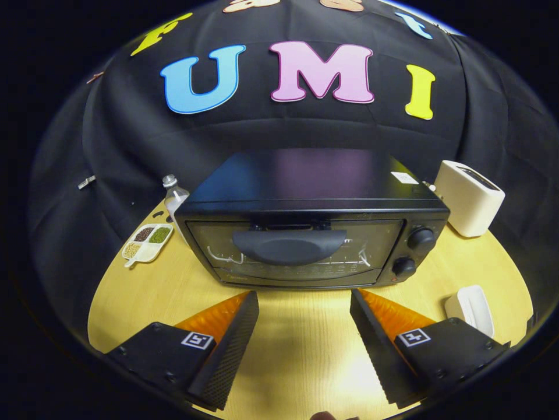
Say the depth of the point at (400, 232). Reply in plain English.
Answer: Somewhere near 0.159 meters.
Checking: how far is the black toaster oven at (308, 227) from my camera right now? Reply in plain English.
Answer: It's 0.163 meters away.
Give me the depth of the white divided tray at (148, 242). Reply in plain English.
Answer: I'd say 0.411 meters.
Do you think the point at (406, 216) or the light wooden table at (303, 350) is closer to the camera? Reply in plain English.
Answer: The point at (406, 216).
